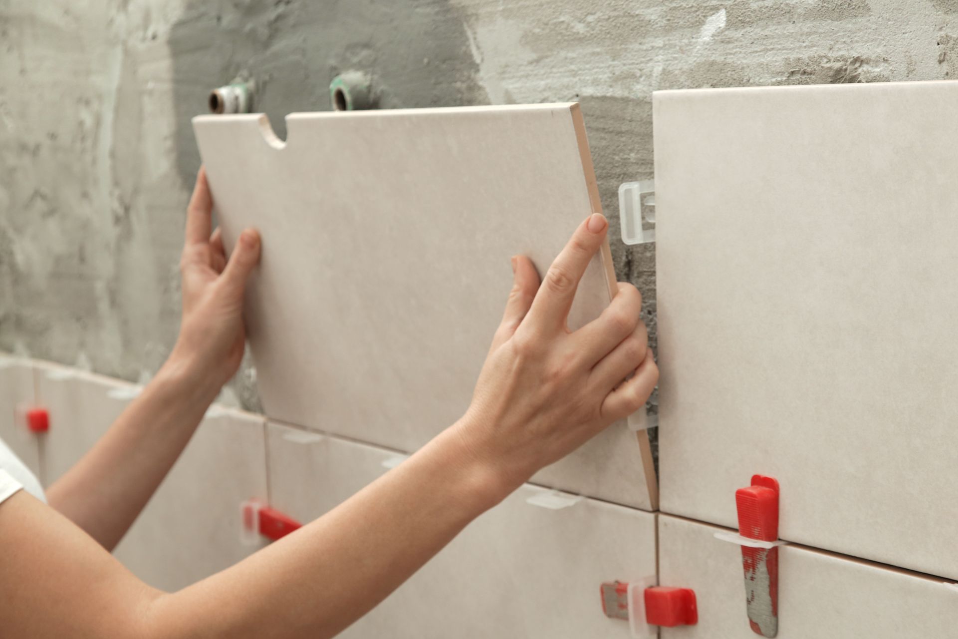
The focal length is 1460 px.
Query: I want to know how far the red plastic spacer located at 759,508 is from the camera. Measure in m. Roughly is fine. Number only.
Result: 0.86
Query: Which of these two is the bigger thing: the large ceramic tile located at 419,265, the tile spacer located at 637,212?
Result: large ceramic tile
Query: The tile spacer located at 637,212 is how far from the camera (m)? Roughly is fine. Number only.
Result: 0.89
